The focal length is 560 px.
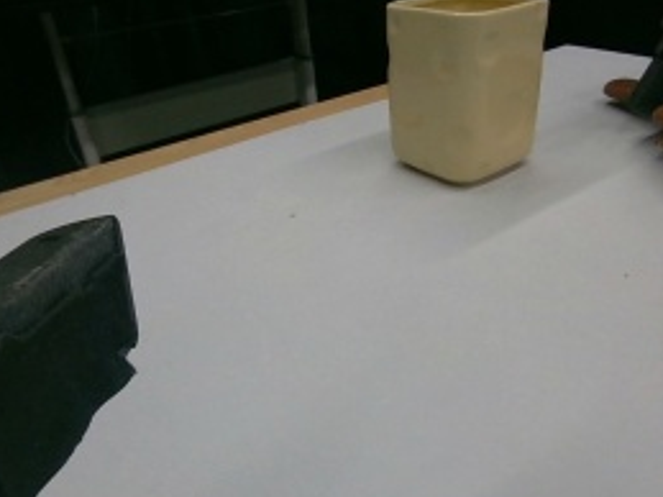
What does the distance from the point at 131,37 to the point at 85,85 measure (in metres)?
0.197

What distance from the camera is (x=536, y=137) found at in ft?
1.445

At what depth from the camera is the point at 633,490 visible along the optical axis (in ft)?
0.566

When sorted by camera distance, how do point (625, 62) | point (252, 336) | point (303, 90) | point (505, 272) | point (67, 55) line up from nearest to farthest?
point (252, 336)
point (505, 272)
point (625, 62)
point (67, 55)
point (303, 90)

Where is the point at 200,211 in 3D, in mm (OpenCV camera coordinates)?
(-86, -25, 376)

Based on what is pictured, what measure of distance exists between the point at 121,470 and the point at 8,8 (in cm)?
101.5

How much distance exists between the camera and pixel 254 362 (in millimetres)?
242

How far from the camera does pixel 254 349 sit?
25.0 cm

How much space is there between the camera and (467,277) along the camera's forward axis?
284 mm

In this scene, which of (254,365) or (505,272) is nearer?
(254,365)

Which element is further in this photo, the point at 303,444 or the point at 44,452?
the point at 303,444

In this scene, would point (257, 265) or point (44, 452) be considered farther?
point (257, 265)

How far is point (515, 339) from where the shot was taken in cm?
24.0

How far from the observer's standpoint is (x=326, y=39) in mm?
1974

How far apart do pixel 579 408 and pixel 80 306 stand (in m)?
0.188

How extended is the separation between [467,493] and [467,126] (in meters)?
0.232

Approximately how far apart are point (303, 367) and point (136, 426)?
0.224ft

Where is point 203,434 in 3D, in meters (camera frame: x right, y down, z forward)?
(-0.048, 0.070, 0.210)

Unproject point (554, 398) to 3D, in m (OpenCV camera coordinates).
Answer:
(0.087, 0.058, 0.209)

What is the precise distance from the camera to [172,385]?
0.234m

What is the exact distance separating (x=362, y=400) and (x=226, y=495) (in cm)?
6.1

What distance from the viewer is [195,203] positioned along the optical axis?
38.8 centimetres

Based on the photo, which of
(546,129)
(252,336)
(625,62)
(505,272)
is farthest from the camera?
(625,62)
